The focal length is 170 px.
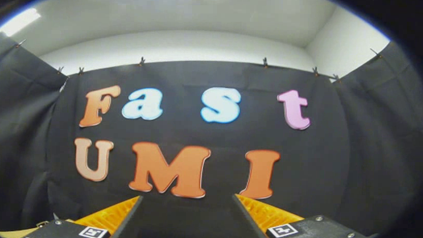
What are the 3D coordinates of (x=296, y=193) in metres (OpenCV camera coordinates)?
(0.453, 0.414, 0.711)

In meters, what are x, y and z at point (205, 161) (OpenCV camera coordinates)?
(-0.023, 0.219, 0.743)

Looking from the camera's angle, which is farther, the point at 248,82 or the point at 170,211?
the point at 248,82

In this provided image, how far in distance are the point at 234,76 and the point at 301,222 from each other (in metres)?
0.908

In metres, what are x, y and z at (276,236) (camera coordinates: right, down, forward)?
(0.037, 0.068, 0.063)

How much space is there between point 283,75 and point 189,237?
113.7cm

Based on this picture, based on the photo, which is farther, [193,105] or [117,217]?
[193,105]

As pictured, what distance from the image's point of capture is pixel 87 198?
66.0 centimetres

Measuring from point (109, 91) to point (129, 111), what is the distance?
234 millimetres

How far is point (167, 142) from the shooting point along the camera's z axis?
2.523 ft

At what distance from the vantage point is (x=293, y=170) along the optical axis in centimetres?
75.2

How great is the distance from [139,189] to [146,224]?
21.6 cm

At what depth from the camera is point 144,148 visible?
749mm

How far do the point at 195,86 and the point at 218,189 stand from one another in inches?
23.51

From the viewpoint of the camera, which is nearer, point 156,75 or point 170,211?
point 170,211

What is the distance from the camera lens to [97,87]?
879 millimetres

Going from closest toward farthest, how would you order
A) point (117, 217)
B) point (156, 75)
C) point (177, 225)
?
point (117, 217) → point (177, 225) → point (156, 75)

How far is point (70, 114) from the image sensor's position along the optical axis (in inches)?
32.16

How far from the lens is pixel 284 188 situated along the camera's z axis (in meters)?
0.720

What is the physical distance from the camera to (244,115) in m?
0.831

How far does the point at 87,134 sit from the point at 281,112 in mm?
1083

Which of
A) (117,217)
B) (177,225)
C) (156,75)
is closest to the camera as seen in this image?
(117,217)

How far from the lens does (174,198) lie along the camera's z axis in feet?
2.228
